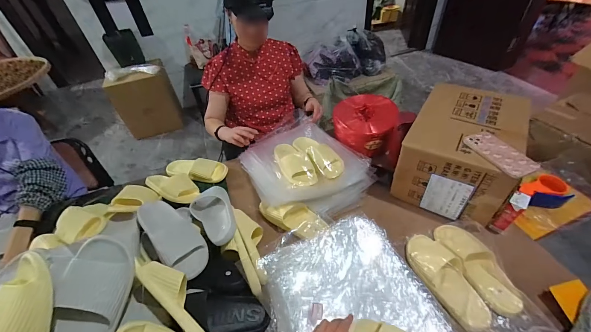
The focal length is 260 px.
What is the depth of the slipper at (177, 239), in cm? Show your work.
Edges: (152, 201), (195, 277)
True size across the line of sight ≈ 22.8 cm
Size in the image = √((195 − 152)² + (277 − 201)²) = 87 px
Depth = focal length × true size / size in the image = 260 × 22.8 / 87 = 68.1 cm
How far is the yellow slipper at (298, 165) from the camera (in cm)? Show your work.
Edges: (282, 144), (306, 186)
True size across the line of sight ≈ 17.1 cm
Size in the image = √((306 − 282)² + (186 − 144)²) = 48 px
Depth = focal length × true size / size in the image = 260 × 17.1 / 48 = 92.6 cm
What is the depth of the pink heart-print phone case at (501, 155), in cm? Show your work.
Edges: (469, 134), (531, 173)
True size across the line of sight ≈ 18.4 cm
Size in the image = √((531 − 469)² + (173 − 134)²) = 73 px
Depth = focal length × true size / size in the image = 260 × 18.4 / 73 = 65.5 cm
